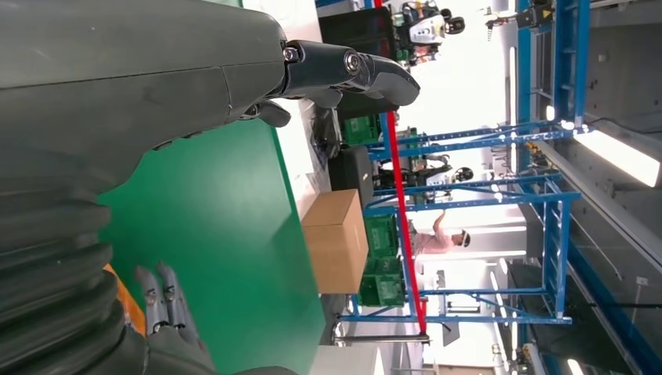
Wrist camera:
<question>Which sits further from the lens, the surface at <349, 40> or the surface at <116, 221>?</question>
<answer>The surface at <349, 40> is deeper.</answer>
